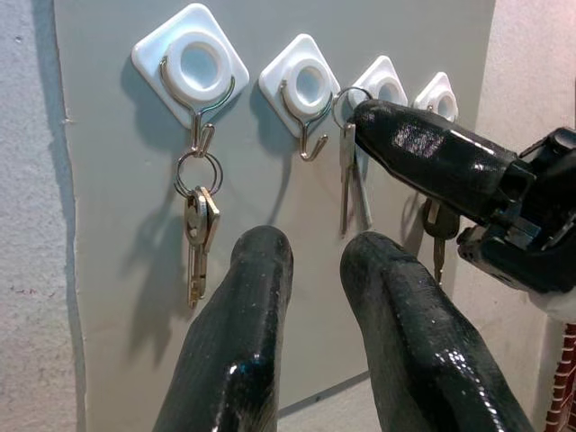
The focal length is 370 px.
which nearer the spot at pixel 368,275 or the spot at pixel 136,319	the spot at pixel 368,275
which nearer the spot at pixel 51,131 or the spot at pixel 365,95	the spot at pixel 51,131
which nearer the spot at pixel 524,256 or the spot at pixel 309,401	the spot at pixel 524,256
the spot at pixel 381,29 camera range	0.22 m
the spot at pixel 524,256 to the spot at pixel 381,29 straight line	0.16 m
